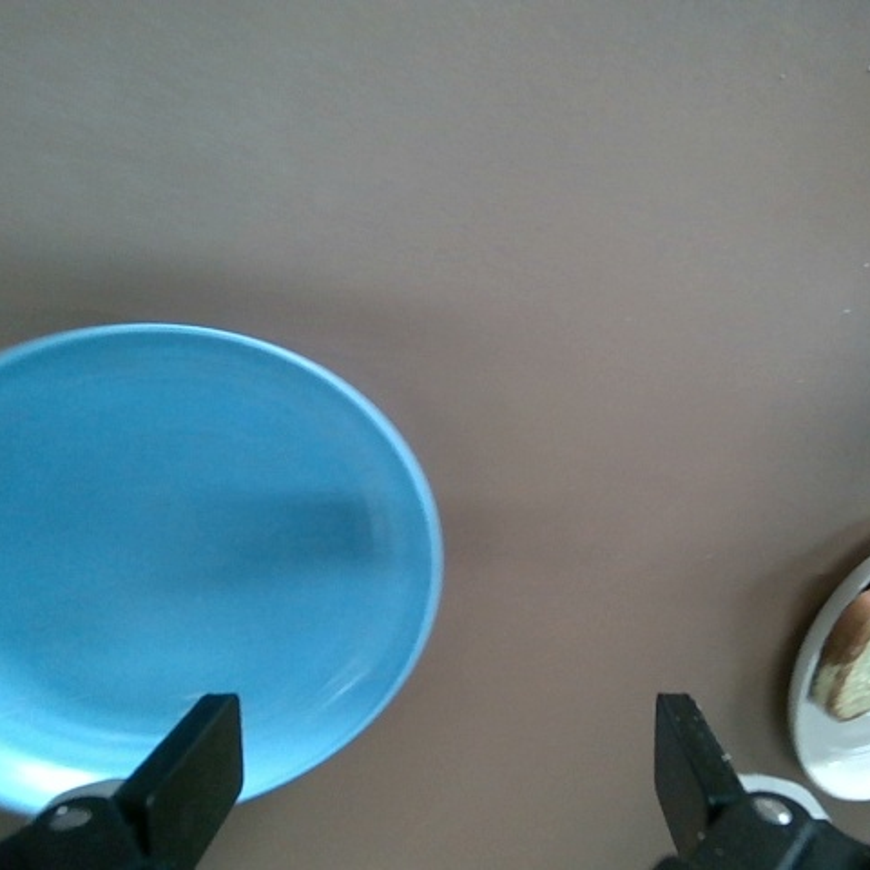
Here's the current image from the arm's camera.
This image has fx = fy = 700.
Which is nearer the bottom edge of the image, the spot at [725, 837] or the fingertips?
the spot at [725, 837]
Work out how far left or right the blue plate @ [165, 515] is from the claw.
11 centimeters to the left
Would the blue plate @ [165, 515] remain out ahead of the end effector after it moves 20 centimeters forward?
nope
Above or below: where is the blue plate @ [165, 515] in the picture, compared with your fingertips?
above
